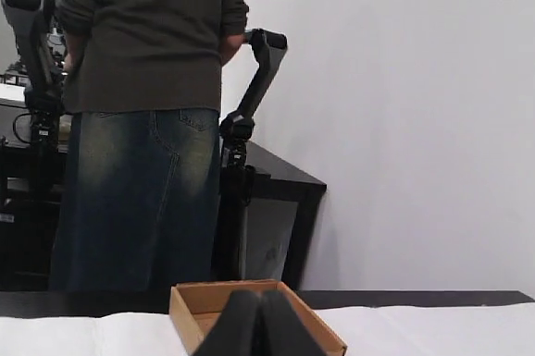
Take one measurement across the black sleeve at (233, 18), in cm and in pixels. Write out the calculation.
True size ≈ 6.4 cm
Edge pixels: (221, 18), (246, 18)
Apparent size = 246 - 221 = 25 px
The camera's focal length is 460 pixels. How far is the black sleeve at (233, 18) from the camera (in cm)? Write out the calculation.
Distance from the camera = focal length × true size / apparent size = 460 × 6.4 / 25 = 117.8 cm
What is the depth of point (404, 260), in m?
1.181
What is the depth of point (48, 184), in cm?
123.5
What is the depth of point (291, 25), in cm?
182.9
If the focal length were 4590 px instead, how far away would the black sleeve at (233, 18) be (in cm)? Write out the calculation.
Distance from the camera = focal length × true size / apparent size = 4590 × 6.4 / 25 = 1175.0 cm
